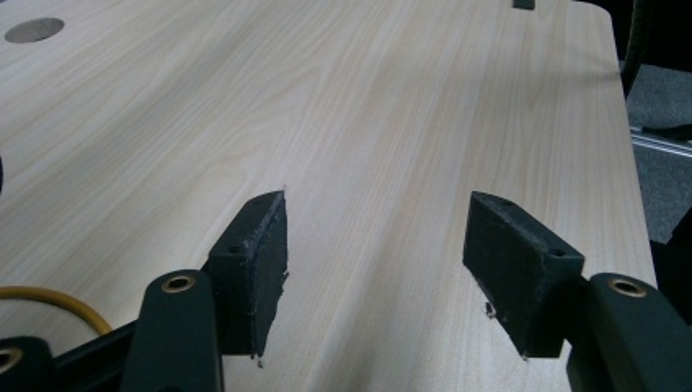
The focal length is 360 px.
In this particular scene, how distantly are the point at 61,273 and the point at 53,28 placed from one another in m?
0.29

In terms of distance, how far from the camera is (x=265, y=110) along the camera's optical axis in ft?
0.86

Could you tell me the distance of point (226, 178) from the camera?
8.70 inches

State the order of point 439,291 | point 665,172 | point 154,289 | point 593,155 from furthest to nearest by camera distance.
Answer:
point 665,172, point 593,155, point 439,291, point 154,289

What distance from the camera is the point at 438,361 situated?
0.511ft

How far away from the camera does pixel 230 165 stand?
228mm

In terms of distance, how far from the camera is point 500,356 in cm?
15.7

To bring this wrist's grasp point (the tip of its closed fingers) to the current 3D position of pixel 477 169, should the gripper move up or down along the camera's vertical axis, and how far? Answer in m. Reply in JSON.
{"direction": "up", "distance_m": 0.025}

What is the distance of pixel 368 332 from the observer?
6.44 inches

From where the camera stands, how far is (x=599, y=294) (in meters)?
0.07

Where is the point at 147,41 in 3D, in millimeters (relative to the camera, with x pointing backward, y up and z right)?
(-323, 142, -182)

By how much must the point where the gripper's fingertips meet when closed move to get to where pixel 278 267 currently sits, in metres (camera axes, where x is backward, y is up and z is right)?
(0.021, -0.011, -0.027)

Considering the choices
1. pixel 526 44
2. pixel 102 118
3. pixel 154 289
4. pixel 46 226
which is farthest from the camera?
pixel 526 44

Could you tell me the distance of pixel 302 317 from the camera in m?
0.17

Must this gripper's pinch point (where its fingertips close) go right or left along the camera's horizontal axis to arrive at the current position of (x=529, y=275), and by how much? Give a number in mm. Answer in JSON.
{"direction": "right", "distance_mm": 30}

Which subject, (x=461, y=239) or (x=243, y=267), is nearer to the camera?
(x=243, y=267)

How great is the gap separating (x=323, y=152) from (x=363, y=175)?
0.107ft

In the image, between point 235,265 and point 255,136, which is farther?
point 255,136

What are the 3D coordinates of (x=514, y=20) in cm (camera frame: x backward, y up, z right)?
(-35.0, 17.5, 16.8)

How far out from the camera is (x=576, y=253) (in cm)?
7.2

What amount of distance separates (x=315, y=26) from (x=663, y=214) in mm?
1180

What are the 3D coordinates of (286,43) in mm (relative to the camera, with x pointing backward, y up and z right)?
(-322, 139, -54)

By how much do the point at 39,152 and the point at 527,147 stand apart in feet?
1.07

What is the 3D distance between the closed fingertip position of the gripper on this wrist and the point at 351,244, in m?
0.08

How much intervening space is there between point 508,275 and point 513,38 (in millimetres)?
319

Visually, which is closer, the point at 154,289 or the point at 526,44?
the point at 154,289

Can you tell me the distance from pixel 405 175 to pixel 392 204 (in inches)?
0.98
